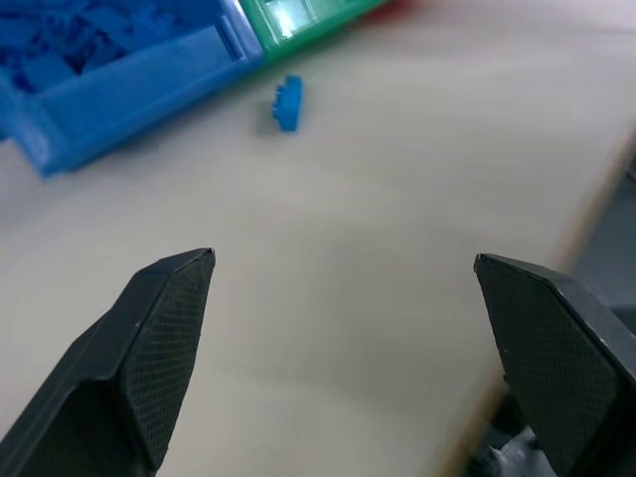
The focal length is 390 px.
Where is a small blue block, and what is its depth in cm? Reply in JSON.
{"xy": [288, 103], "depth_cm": 21.8}
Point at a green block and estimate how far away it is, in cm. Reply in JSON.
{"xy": [283, 24], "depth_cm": 22.0}
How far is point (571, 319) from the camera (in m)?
0.066
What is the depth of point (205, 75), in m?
0.195
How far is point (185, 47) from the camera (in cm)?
19.0
